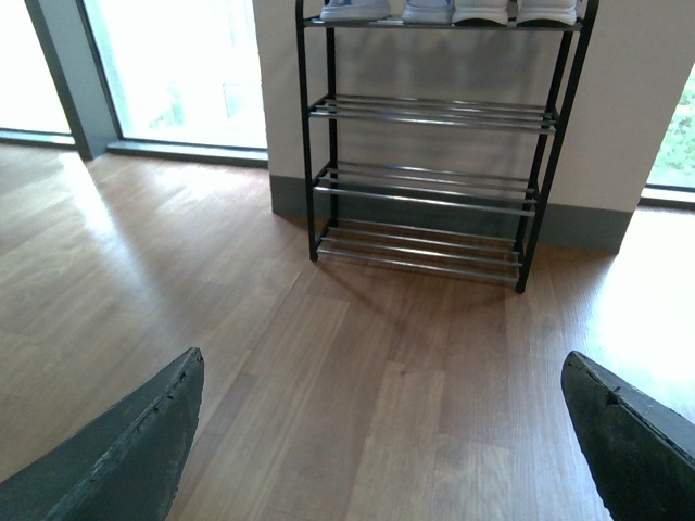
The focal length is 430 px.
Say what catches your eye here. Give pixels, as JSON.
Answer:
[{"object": "pale wall", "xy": [641, 97]}, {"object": "shoe rack", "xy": [424, 183]}]

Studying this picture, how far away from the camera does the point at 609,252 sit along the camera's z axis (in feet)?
3.688

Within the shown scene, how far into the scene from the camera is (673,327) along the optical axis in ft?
2.868

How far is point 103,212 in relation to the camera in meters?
1.345

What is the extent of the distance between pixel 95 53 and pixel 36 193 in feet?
1.943

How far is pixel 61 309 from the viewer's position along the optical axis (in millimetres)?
947

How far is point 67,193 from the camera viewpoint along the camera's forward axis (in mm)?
1462

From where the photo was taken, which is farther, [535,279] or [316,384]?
[535,279]

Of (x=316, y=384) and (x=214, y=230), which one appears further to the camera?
(x=214, y=230)

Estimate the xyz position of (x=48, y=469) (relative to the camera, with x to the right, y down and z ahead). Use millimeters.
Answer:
(-44, 30, 63)

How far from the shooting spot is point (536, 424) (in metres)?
0.685

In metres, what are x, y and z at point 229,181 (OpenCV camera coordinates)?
(-0.419, -0.298, 1.534)

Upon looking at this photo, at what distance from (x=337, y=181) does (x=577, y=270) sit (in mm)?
659

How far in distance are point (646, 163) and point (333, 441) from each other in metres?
0.905

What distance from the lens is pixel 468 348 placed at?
83.0cm

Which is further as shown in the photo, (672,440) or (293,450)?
(293,450)

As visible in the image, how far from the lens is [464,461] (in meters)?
0.636

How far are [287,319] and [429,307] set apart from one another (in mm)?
306
